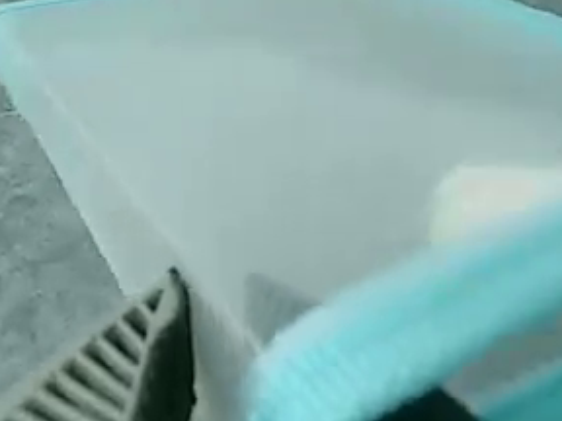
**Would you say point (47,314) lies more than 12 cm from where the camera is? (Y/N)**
Y

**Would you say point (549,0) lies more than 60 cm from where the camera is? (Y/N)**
N

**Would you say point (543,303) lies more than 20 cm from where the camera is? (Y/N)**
N

